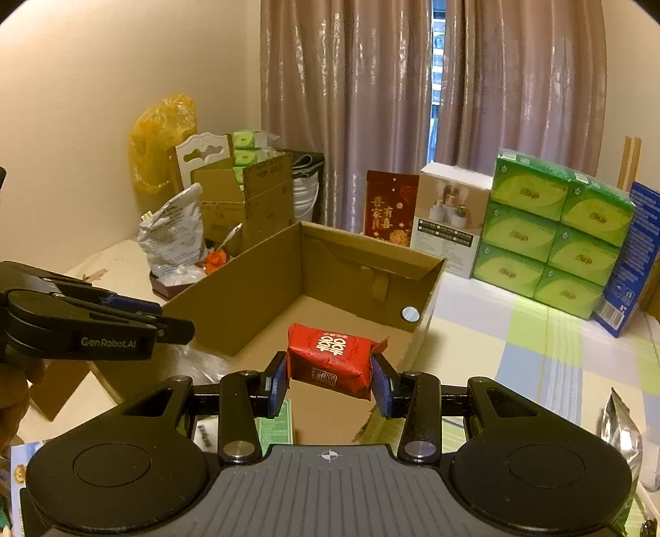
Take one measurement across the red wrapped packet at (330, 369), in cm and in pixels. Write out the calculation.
Physical size ≈ 2.6 cm
Edges: (327, 389), (338, 333)
Apparent size = √((338 - 327)² + (389 - 333)²) = 57 px
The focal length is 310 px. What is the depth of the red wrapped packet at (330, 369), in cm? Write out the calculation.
Depth = focal length · physical size / apparent size = 310 · 2.6 / 57 = 14.1 cm
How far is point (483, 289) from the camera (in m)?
0.510
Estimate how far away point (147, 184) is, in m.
1.178
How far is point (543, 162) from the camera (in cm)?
38.0
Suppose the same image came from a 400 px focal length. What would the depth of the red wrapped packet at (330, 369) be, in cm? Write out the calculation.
Depth = focal length · physical size / apparent size = 400 · 2.6 / 57 = 18.2 cm
